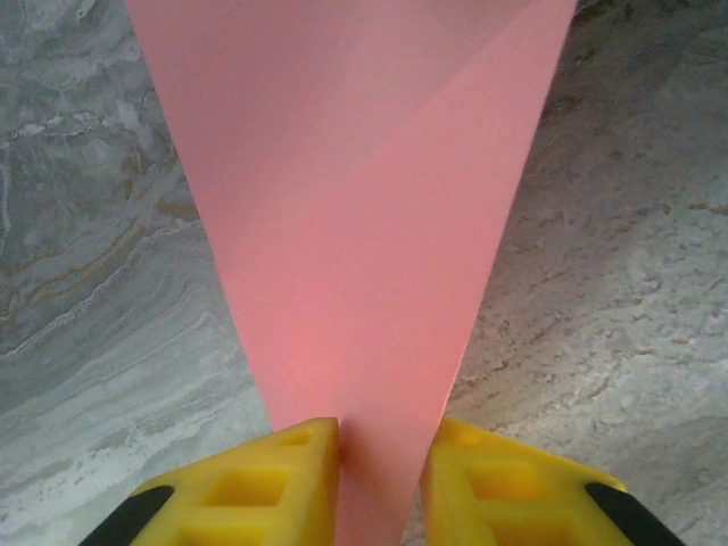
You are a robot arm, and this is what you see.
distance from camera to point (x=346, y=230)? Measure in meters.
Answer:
0.106
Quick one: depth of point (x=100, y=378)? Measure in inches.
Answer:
4.8
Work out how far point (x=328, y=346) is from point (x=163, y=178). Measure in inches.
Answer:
2.5
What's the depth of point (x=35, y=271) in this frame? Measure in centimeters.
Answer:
12.6
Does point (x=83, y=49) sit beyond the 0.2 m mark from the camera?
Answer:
no
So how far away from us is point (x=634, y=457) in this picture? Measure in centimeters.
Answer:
9.5
